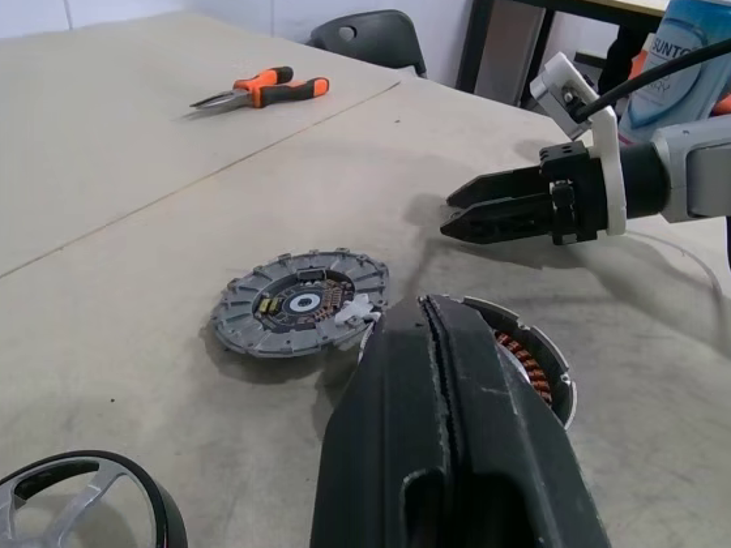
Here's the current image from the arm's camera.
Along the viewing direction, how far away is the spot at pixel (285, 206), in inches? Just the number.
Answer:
14.1
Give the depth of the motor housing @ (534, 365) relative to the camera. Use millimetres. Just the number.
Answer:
230
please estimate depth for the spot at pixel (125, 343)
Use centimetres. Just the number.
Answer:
24.7
